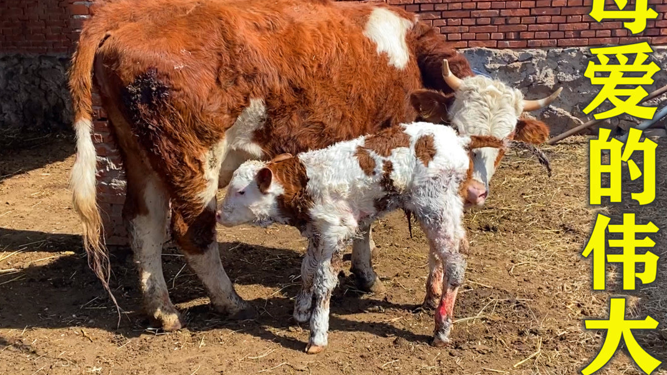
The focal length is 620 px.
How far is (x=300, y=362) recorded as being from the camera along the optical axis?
3.86 meters

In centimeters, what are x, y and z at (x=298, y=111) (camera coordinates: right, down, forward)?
(-24, -51, 414)

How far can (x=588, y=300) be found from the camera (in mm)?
4573

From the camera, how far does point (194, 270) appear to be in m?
4.26

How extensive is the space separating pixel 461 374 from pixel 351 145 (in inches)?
60.8

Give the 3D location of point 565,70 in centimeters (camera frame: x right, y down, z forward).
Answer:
(294, -149, 784)

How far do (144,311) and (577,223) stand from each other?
3.97 meters

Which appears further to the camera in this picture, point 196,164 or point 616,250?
point 616,250

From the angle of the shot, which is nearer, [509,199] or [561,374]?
[561,374]

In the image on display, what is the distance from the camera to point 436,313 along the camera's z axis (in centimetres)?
400

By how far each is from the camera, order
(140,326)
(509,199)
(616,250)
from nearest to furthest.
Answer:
1. (140,326)
2. (616,250)
3. (509,199)

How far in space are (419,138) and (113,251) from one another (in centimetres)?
314

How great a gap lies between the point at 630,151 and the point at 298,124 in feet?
15.4

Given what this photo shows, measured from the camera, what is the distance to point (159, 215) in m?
4.34

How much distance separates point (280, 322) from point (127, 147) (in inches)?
62.9

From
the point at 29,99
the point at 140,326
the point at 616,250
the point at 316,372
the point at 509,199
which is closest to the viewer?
the point at 316,372

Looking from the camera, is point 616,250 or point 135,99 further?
point 616,250

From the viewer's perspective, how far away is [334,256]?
12.7 ft

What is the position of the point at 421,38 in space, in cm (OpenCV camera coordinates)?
(68, -115, 477)

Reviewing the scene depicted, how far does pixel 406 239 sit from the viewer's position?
18.9ft

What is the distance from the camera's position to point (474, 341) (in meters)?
4.06

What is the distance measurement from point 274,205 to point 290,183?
173 mm

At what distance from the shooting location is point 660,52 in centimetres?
765
